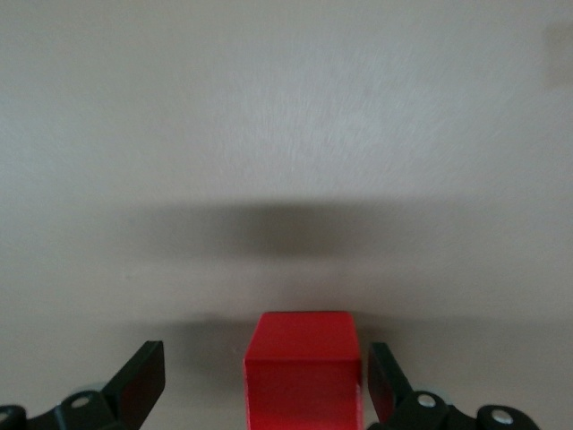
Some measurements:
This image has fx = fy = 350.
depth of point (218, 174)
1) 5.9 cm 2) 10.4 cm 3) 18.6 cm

3

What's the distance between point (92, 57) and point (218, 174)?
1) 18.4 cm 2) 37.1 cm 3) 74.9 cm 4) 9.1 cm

4

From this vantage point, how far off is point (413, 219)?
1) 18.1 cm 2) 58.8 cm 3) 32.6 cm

1

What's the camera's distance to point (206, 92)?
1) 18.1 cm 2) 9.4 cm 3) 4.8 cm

1

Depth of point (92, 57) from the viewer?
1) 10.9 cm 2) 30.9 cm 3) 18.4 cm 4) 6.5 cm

3

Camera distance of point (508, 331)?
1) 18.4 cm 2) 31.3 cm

1

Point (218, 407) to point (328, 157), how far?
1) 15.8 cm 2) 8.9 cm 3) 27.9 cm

1

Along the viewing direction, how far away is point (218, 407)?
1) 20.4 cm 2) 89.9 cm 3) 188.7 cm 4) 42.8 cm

1

